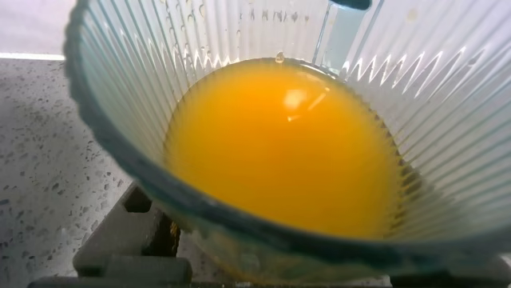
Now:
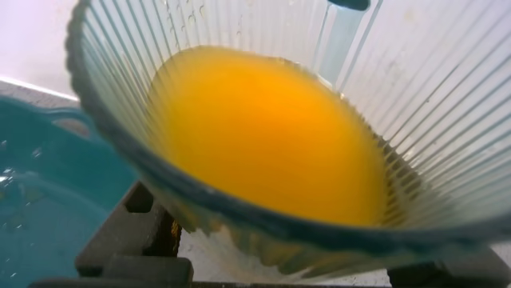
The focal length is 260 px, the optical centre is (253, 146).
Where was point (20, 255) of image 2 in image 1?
out of view
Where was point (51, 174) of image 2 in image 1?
out of view
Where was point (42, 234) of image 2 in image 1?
out of view
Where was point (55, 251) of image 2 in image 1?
out of view
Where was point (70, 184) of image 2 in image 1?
out of view
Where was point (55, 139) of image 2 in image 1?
out of view
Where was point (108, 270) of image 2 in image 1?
on the gripper
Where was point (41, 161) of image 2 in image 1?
out of view
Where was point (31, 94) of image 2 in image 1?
out of view
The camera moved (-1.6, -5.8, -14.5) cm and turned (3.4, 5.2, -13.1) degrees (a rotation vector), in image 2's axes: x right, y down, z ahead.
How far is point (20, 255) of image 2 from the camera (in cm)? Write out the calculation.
Same point in image 1: out of view, so can't triangulate
Depth ≈ 21.4 cm
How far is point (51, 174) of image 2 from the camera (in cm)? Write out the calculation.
Same point in image 1: out of view, so can't triangulate
Depth ≈ 24.4 cm
